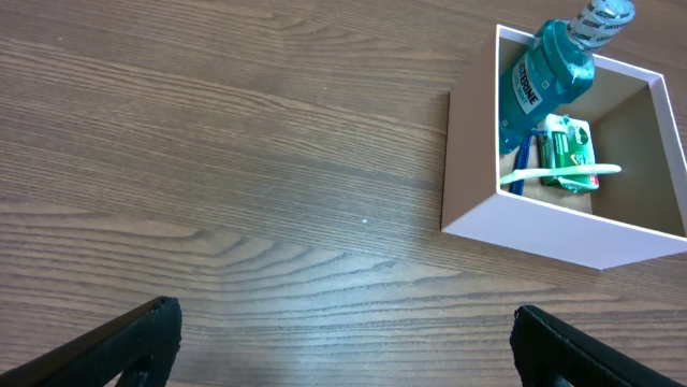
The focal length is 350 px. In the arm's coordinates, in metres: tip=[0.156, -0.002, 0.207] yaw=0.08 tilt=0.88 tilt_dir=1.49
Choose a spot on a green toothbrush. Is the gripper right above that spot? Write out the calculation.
Green toothbrush: at (595, 168)
Spot straight below the gripper: (291, 334)
Error right in the image ≈ 0.308 m
Error up in the image ≈ 0.167 m
Image right, in the arm's axes = (cos(yaw), sin(yaw)) = (cos(0.08), sin(0.08)) = (0.997, 0.080)
Image up, in the arm's axes = (-sin(yaw), cos(yaw)) = (-0.080, 0.997)
Move = error right · image right + error up · image up = 0.308 · (0.997, 0.080) + 0.167 · (-0.080, 0.997) = (0.294, 0.191) m
Goal = tip + move = (0.156, -0.002) + (0.294, 0.191) = (0.450, 0.189) m
Distance to move = √(0.294² + 0.191²) = 0.351 m
Lined up (within 0.02 m)? 0.351 ≥ 0.02, so no
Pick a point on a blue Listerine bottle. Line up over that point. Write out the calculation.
Blue Listerine bottle: at (550, 76)
Spot straight below the gripper: (291, 334)
Error right in the image ≈ 0.200 m
Error up in the image ≈ 0.206 m
Image right, in the arm's axes = (cos(yaw), sin(yaw)) = (cos(0.08), sin(0.08)) = (0.997, 0.080)
Image up, in the arm's axes = (-sin(yaw), cos(yaw)) = (-0.080, 0.997)
Move = error right · image right + error up · image up = 0.200 · (0.997, 0.080) + 0.206 · (-0.080, 0.997) = (0.183, 0.221) m
Goal = tip + move = (0.156, -0.002) + (0.183, 0.221) = (0.339, 0.219) m
Distance to move = √(0.183² + 0.221²) = 0.287 m
Lined up before the move (within 0.02 m)? 0.287 ≥ 0.02, so no
